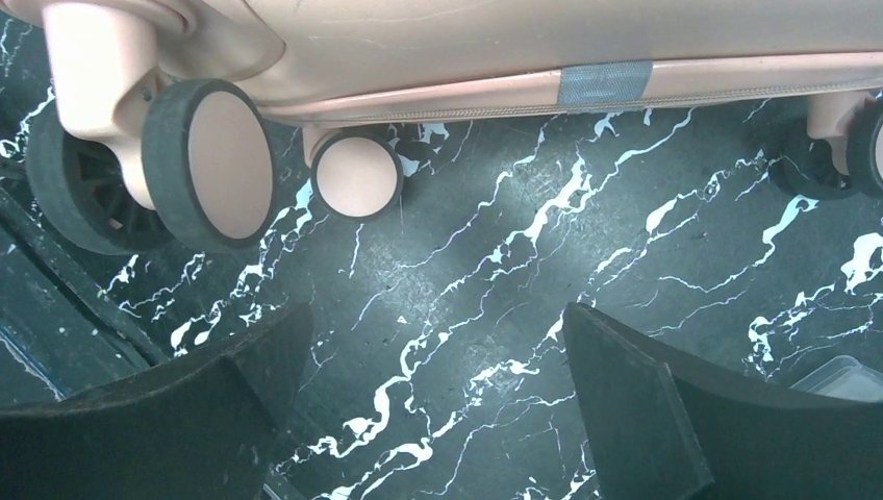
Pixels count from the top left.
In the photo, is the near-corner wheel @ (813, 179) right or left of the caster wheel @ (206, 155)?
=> Right
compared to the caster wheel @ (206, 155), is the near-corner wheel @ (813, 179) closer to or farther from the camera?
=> Farther
